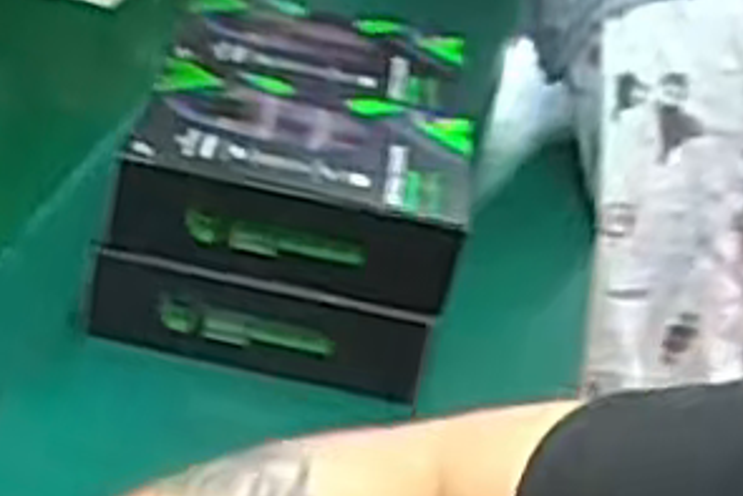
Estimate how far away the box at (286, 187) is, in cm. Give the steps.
Edges: (121, 157), (466, 232)
Actual span ≈ 19.7 cm
Span in pixels = sqrt((466 - 121)^2 + (232 - 157)^2) = 353 px
Focal length ≈ 1530 px
Distance from the camera = focal length * actual span / span in pixels = 1530 * 19.7 / 353 = 85.4 cm
